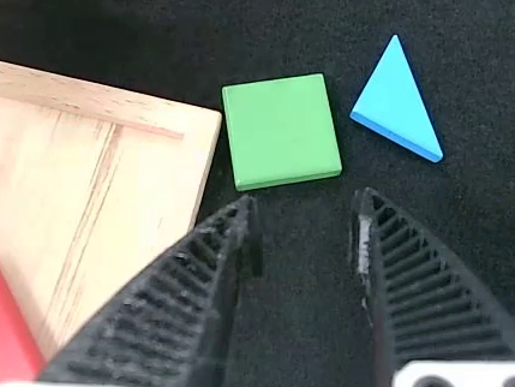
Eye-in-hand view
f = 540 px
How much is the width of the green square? 35 millimetres
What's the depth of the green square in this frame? 180 millimetres
